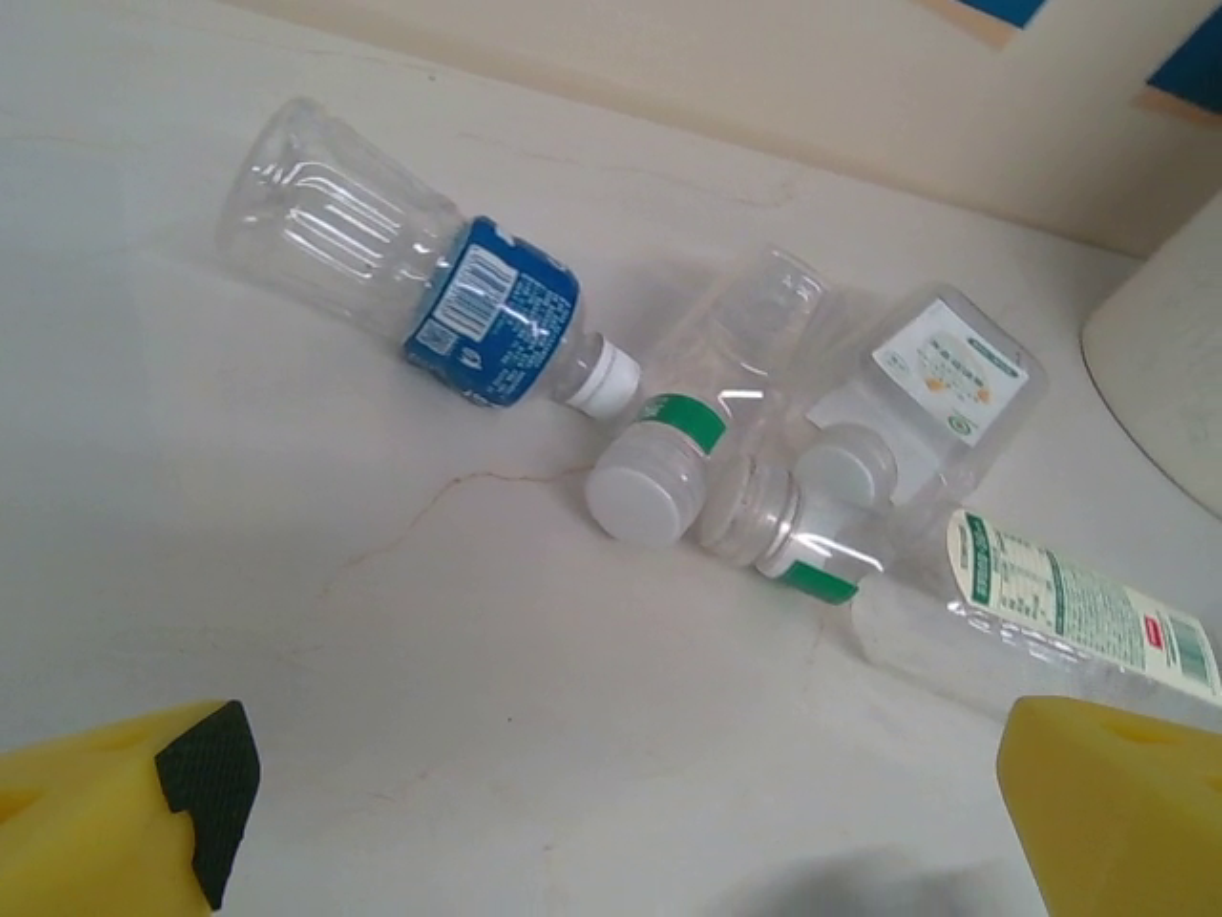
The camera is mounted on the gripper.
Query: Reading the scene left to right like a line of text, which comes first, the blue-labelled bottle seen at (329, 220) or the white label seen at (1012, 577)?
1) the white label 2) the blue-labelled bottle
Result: 2
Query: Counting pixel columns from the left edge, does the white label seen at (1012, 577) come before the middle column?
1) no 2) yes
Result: 1
